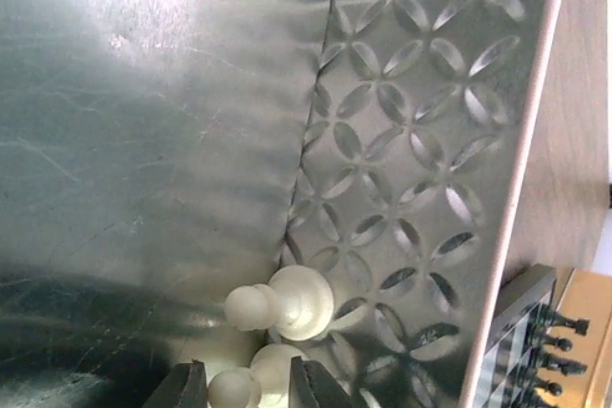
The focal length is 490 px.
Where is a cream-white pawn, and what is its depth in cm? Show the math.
Location: (295, 305)
Endpoints: (225, 303), (332, 303)
Size in the image = 332 − 225 = 107 px
Real size ≈ 2.3 cm
Depth = focal length × real size / size in the image = 490 × 2.3 / 107 = 10.5 cm
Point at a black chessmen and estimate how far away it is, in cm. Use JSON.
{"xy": [550, 317], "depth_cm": 32.8}
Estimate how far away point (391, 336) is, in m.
0.09
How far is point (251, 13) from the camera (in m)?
0.09
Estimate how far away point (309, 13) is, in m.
0.11
